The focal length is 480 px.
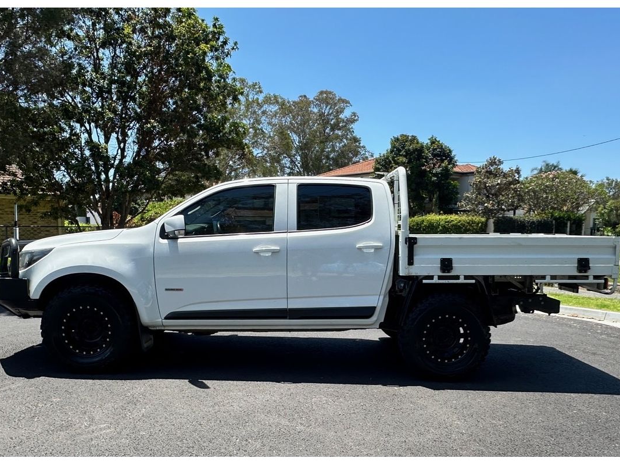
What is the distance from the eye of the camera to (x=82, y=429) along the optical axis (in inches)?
141

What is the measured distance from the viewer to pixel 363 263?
4823mm

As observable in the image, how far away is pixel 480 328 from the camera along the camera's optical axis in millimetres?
4797

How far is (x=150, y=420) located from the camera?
12.4ft

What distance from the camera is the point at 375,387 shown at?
4.66 m

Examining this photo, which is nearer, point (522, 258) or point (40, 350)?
point (522, 258)

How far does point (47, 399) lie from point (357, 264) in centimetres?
308

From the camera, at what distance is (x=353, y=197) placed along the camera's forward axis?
5.03m

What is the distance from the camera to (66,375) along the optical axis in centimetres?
484

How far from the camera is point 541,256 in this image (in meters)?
4.77

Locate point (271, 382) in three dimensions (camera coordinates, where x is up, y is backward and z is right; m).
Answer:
(-1.49, -4.76, -0.39)

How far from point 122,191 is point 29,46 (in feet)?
15.6

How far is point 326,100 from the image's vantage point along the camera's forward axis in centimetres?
5004

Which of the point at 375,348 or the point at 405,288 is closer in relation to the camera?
the point at 405,288

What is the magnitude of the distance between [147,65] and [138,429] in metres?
14.6

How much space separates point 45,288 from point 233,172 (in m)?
34.6

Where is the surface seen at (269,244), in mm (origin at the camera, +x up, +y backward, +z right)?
(-126, -4819, -411)

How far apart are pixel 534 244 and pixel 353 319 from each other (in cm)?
195

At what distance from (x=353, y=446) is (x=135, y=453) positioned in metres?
1.50

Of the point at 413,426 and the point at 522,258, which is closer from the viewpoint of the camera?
the point at 413,426

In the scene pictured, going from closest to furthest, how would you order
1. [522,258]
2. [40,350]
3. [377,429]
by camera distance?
1. [377,429]
2. [522,258]
3. [40,350]

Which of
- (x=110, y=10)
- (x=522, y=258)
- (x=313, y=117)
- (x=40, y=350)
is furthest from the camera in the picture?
(x=313, y=117)

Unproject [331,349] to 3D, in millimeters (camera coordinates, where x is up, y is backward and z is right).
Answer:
(-1508, -6150, 277)
